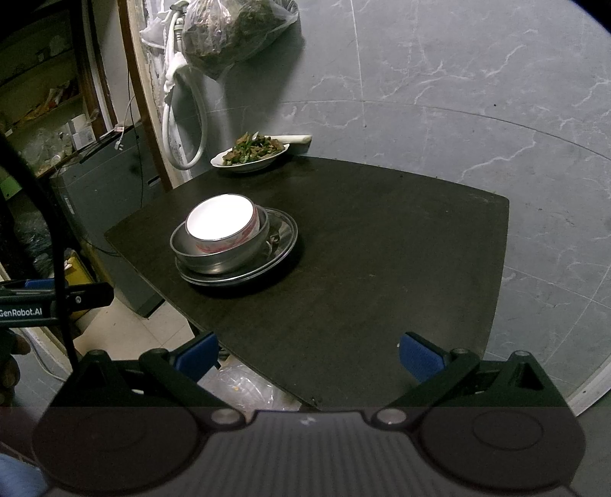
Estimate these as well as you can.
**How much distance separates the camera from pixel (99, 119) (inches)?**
51.3

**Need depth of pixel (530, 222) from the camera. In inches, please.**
16.7

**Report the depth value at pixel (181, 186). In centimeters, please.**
63.6

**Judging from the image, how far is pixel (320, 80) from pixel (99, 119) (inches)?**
66.2

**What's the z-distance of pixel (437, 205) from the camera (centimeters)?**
42.3

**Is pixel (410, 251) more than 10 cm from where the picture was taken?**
yes

